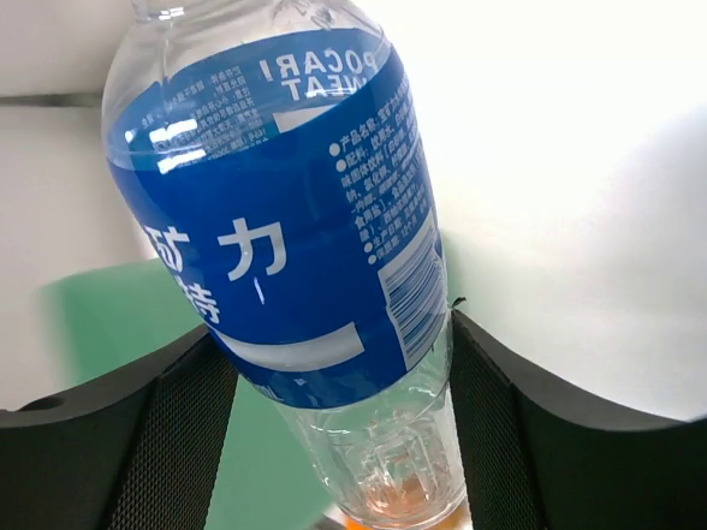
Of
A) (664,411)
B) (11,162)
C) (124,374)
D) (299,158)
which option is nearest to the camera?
(299,158)

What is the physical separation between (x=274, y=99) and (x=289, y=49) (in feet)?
0.033

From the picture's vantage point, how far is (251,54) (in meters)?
0.077

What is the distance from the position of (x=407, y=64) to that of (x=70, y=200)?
2.349 feet

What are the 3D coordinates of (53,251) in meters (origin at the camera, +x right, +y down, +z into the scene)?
(-0.527, -0.023, 0.833)

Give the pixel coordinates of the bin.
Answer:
(95, 316)

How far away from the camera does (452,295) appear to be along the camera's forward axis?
0.425 metres

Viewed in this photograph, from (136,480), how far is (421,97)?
383 mm

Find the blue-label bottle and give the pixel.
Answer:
(306, 220)

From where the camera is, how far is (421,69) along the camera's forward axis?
39.7 cm

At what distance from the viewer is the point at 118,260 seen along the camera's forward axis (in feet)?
2.983

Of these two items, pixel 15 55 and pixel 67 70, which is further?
pixel 67 70

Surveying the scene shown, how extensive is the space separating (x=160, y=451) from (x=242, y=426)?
0.557 ft

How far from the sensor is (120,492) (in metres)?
0.075

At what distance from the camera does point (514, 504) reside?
3.14 inches

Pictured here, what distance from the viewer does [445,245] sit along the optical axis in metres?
0.420

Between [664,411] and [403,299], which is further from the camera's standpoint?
[664,411]

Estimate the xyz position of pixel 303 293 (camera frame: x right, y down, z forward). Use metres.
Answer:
(-0.009, 0.005, 0.087)

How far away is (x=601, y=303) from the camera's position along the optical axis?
1.095 feet
